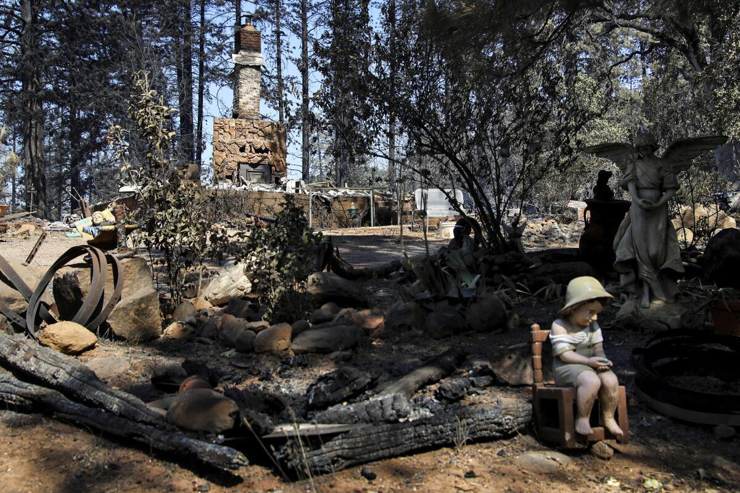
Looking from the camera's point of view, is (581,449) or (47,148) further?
(47,148)

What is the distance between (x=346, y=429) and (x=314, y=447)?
21 centimetres

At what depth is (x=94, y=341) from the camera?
507 centimetres

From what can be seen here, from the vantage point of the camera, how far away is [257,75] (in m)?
24.9

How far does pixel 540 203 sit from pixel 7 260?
904 inches

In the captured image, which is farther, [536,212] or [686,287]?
[536,212]

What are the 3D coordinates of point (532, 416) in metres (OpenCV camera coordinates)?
(0.88, 0.93, 3.39)

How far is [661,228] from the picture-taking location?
18.3 feet

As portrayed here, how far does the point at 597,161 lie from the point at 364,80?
19.7m

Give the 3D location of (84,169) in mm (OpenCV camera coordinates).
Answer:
(-15090, -4062, 33031)

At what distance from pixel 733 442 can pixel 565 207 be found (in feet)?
56.5

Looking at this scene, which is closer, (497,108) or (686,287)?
(686,287)

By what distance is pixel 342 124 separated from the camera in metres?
9.26

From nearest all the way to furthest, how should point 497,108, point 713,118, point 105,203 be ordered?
1. point 497,108
2. point 713,118
3. point 105,203

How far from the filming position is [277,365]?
4.87 m

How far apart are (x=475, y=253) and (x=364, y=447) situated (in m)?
5.85

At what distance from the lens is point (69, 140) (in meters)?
32.0

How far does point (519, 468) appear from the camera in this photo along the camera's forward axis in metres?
3.02

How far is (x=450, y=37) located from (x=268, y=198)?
537 inches

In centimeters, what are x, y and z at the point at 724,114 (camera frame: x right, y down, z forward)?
(619, -230, 1088)

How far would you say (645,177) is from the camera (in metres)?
5.61

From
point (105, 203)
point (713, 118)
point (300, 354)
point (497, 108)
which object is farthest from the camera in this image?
point (105, 203)

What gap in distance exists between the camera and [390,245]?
13.9 metres
